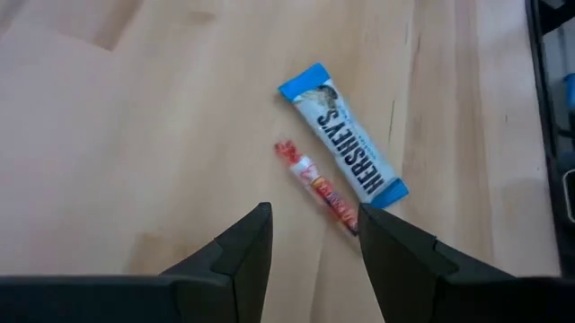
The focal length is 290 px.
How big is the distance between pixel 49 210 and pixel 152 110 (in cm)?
6.1

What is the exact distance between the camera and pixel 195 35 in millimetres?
165

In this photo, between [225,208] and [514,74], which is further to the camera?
[514,74]

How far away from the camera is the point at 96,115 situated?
0.444ft

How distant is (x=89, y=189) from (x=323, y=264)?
0.381 ft

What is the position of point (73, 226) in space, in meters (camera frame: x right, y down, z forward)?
(-0.091, 0.026, 0.120)

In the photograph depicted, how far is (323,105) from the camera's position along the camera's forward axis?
168 mm

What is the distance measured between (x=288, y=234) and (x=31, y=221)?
0.360ft

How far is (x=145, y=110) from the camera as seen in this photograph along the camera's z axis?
0.144m

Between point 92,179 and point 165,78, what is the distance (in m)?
0.062

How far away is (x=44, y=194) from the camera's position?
0.394 ft

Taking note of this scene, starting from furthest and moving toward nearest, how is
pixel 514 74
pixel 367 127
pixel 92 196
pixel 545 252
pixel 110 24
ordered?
pixel 514 74 > pixel 545 252 > pixel 367 127 > pixel 110 24 > pixel 92 196

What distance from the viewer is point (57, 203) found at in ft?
0.396

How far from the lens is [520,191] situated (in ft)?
0.723

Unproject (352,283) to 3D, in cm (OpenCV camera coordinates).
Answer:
(3.3, 6.3, 15.4)

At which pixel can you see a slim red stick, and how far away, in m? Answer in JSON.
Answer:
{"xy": [317, 185], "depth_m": 0.159}

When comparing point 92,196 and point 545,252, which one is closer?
point 92,196

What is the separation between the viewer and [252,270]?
0.237 ft
